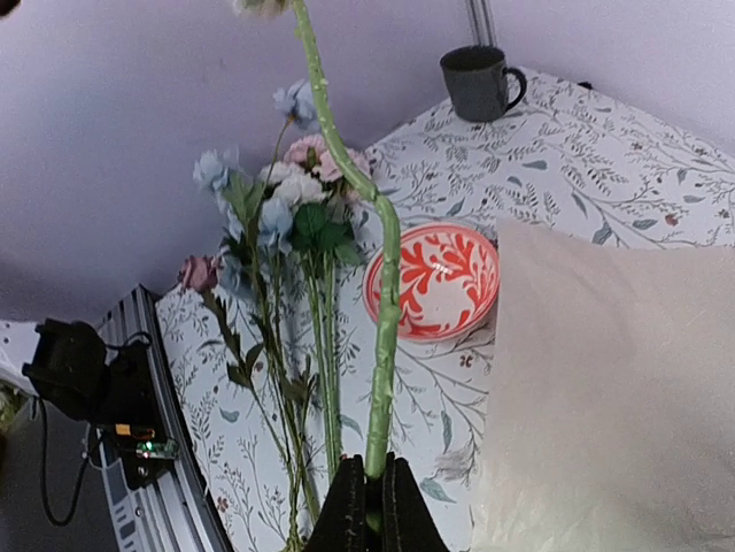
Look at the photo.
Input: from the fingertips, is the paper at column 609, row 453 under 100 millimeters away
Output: No.
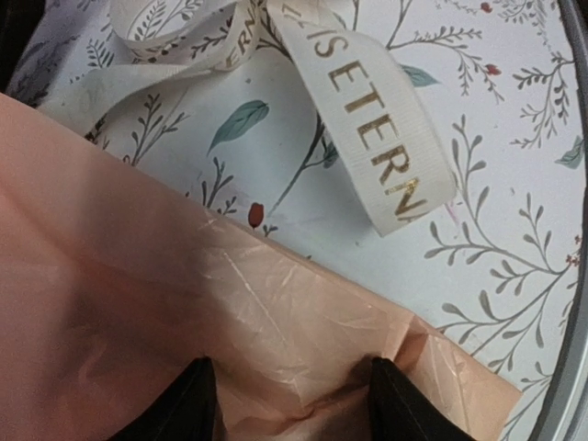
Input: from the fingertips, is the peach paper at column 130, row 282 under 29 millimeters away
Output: No.
